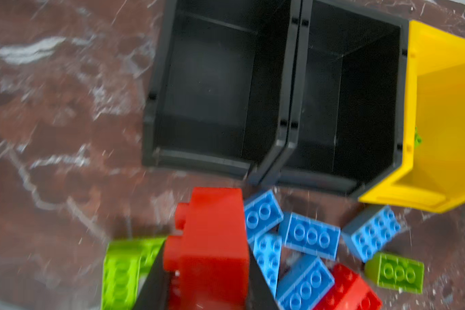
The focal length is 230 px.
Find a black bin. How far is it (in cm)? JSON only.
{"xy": [219, 88], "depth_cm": 26.7}
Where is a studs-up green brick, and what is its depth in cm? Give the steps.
Pixel: (394, 271)
Endpoints: (364, 266), (423, 277)
Size in pixels = √((423 − 364)² + (277 − 266)²) = 60 px
True size ≈ 7.2 cm
Depth = focal length × true size ÷ size in pixels = 230 × 7.2 ÷ 60 = 27.6 cm
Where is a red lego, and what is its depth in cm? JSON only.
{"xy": [348, 307], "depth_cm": 24.8}
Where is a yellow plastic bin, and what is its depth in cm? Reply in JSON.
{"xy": [448, 171], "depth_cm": 27.5}
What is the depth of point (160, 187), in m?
0.250
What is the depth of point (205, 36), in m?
0.270
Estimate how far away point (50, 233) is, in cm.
22.7
